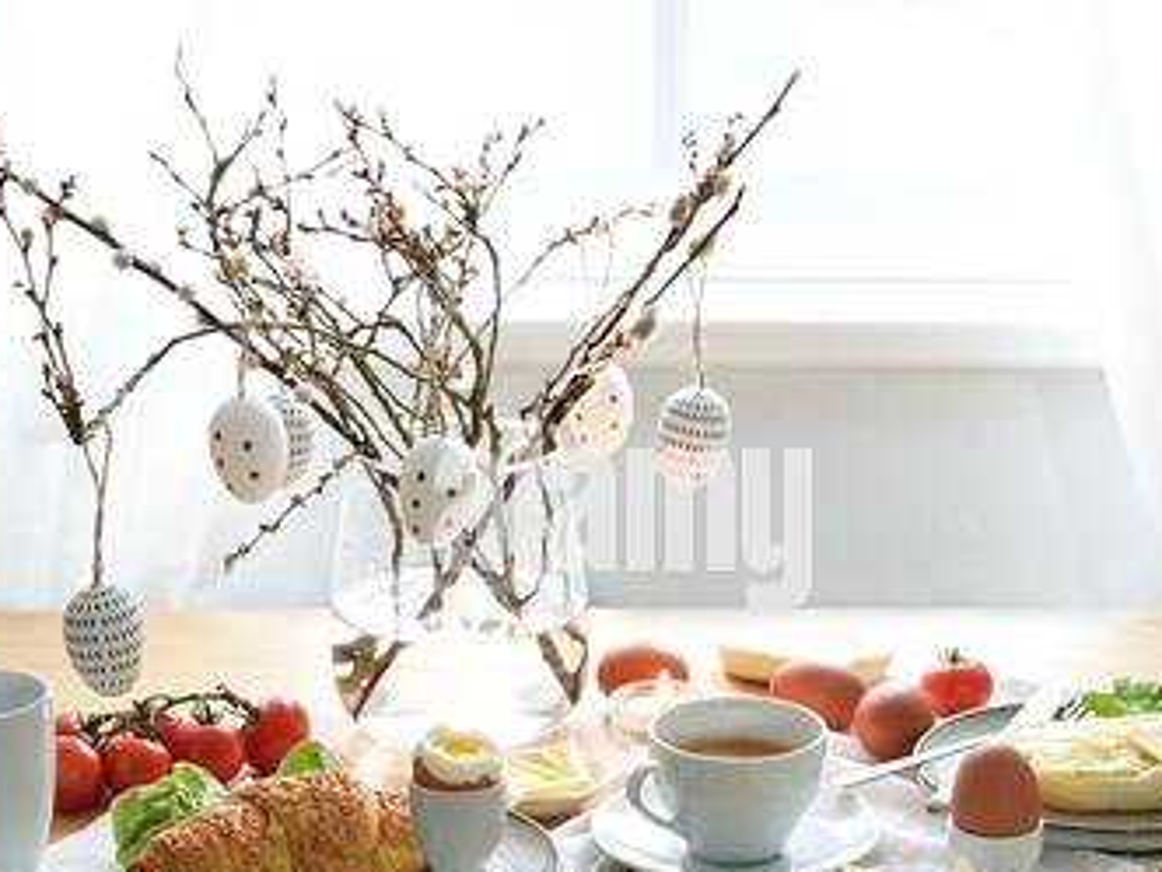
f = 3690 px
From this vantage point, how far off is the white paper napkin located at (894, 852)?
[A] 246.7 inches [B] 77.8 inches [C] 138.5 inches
B
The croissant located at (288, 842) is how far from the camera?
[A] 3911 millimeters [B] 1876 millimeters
B
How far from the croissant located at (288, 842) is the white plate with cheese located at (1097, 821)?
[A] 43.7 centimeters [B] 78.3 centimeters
A
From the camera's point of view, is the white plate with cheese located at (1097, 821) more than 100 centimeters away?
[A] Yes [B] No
A
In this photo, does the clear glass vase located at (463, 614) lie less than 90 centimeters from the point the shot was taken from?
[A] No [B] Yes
A
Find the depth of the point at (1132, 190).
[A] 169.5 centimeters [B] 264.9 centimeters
B
